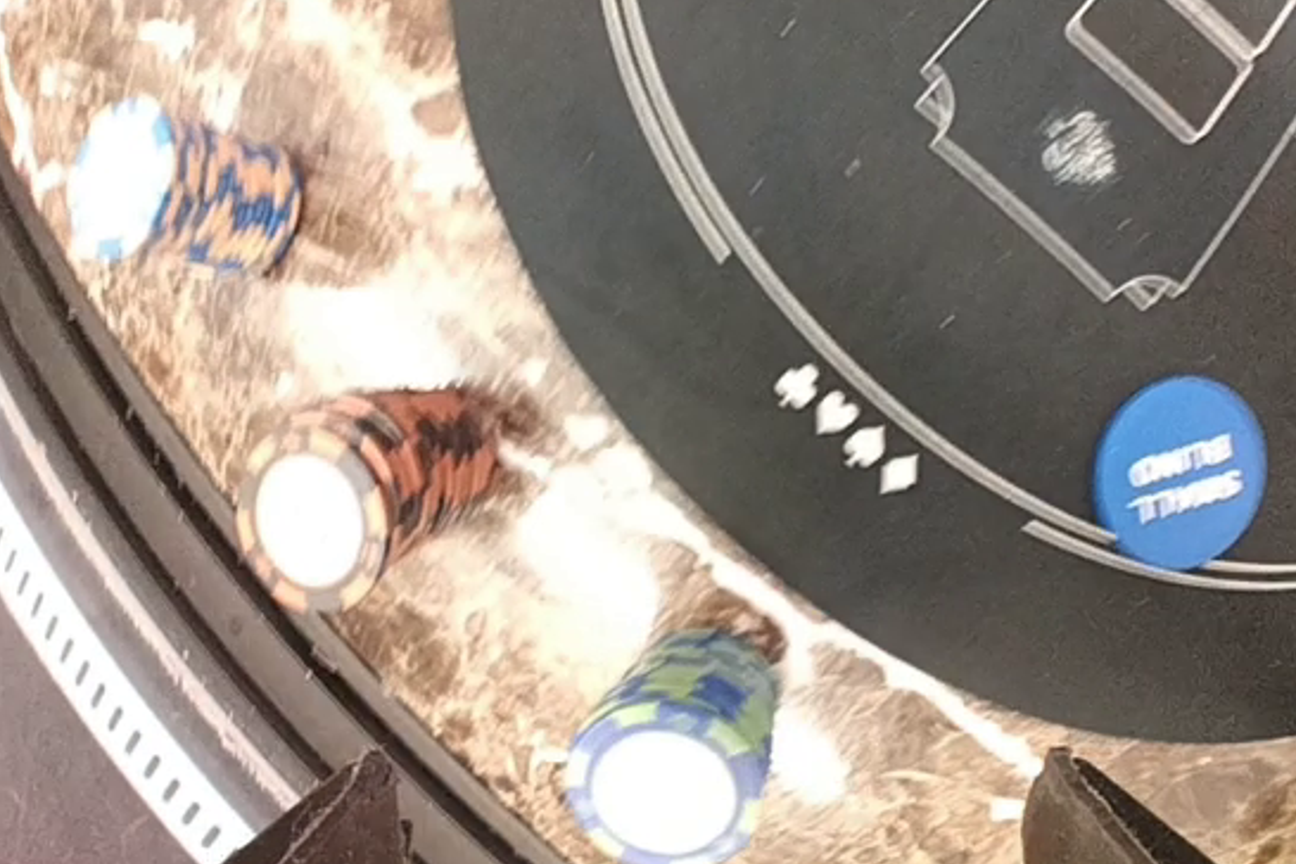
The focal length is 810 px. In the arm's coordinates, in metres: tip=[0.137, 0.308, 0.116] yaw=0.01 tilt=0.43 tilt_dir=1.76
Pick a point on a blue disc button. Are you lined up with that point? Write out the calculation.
Blue disc button: at (1180, 461)
Going straight down, the gripper lands at: (754, 603)
Error right in the picture ≈ 0.108 m
Error up in the picture ≈ 0.035 m
Picture right, in the arm's axes = (cos(yaw), sin(yaw)) = (cos(0.01), sin(0.01)) = (1.000, 0.010)
Picture up, in the arm's axes = (-sin(yaw), cos(yaw)) = (-0.010, 1.000)
Move = error right × picture right + error up × picture up = 0.108 × (1.000, 0.010) + 0.035 × (-0.010, 1.000) = (0.108, 0.036) m
New position = tip + move = (0.137, 0.308) + (0.108, 0.036) = (0.245, 0.344) m
Distance to move = √(0.108² + 0.036²) = 0.114 m
Lined up (within 0.02 m)? 0.114 ≥ 0.02, so no
